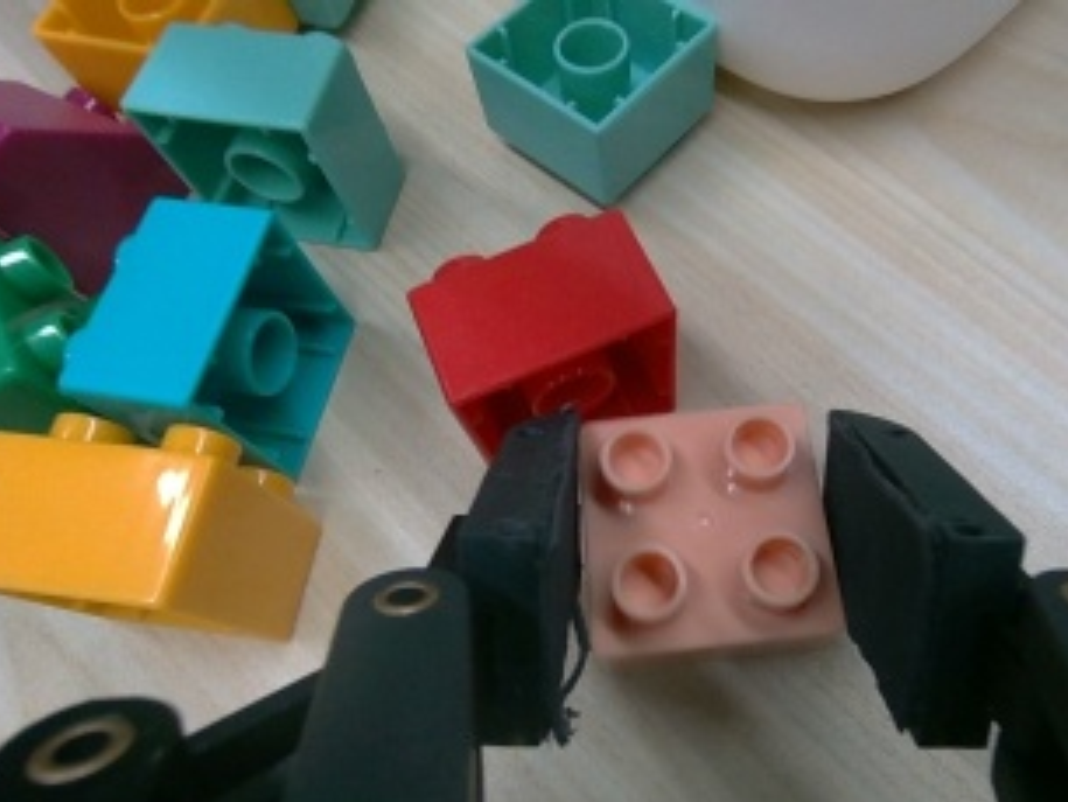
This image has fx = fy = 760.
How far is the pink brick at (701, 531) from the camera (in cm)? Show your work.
Real span: about 2.8 cm
Edges: (587, 543), (824, 519)
Span in the image = sqrt((824 - 587)^2 + (543 - 519)^2) = 238 px
Depth = focal length * real span / span in the image = 760 * 2.8 / 238 = 8.9 cm
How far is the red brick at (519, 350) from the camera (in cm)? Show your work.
Real span: about 3.1 cm
Edges: (438, 382), (666, 293)
Span in the image = sqrt((666 - 438)^2 + (382 - 293)^2) = 245 px
Depth = focal length * real span / span in the image = 760 * 3.1 / 245 = 9.6 cm
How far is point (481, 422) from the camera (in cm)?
8.7
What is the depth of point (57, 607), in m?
0.115
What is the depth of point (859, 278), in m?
0.135
